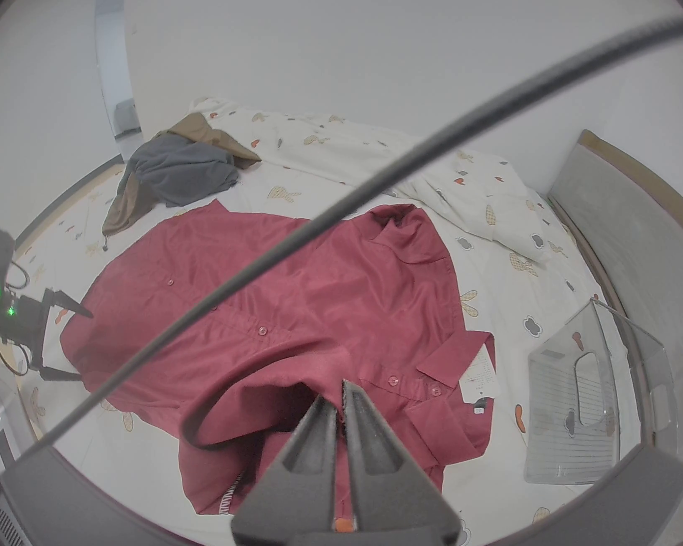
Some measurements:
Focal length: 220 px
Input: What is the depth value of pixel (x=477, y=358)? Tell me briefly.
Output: Somewhere near 10.0 inches.
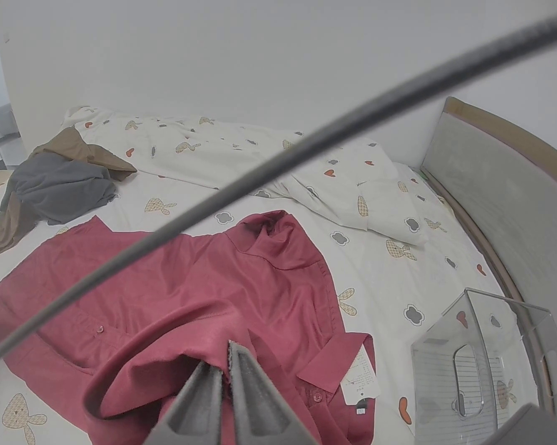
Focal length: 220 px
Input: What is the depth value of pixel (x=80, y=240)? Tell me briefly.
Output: Somewhere near 12.7 inches.
